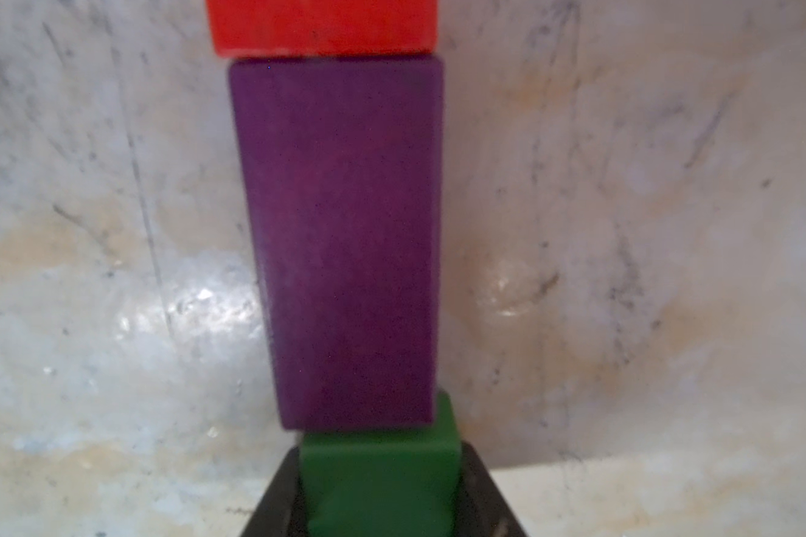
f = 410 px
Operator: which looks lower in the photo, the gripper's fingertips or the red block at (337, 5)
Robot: the gripper's fingertips
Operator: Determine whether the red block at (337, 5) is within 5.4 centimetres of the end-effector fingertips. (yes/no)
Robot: no
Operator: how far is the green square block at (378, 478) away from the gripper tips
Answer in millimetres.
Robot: about 17 millimetres
